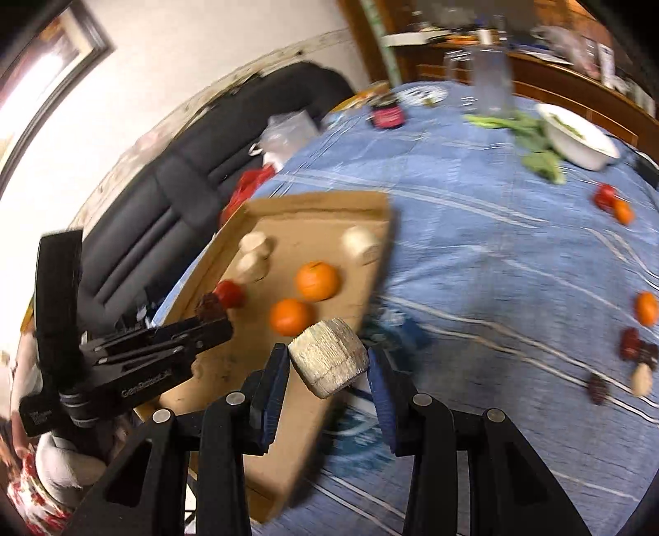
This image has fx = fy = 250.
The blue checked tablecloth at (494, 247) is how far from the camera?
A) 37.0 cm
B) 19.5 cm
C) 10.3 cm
B

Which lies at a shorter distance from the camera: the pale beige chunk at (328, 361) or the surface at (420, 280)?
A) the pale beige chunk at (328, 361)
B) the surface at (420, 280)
A

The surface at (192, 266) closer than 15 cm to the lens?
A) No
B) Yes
A

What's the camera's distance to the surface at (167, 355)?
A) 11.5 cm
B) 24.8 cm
A

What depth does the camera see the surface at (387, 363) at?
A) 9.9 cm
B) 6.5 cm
A

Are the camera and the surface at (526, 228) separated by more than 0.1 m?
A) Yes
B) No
A

